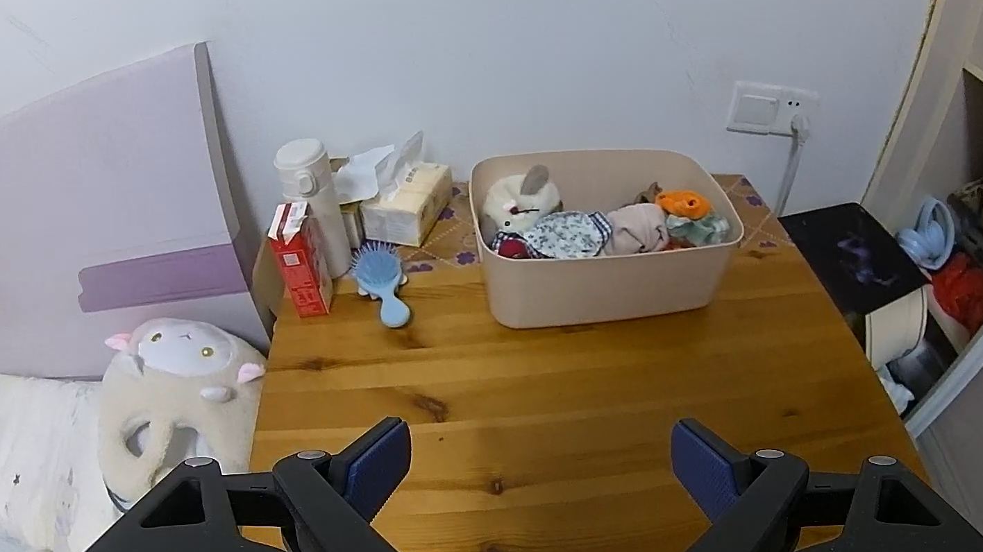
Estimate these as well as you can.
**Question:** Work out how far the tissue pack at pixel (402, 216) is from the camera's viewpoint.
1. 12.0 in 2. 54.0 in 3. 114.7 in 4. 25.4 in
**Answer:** 4.

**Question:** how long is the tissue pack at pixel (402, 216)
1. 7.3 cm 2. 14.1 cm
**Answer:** 2.

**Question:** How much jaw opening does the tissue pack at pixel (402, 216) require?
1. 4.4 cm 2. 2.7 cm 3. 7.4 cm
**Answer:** 3.

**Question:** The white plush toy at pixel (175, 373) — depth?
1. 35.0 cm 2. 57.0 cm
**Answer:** 2.

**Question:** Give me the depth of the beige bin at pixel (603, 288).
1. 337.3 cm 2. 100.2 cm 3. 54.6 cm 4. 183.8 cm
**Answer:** 3.

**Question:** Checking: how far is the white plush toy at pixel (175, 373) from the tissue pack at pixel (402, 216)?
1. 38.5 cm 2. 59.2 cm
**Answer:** 1.

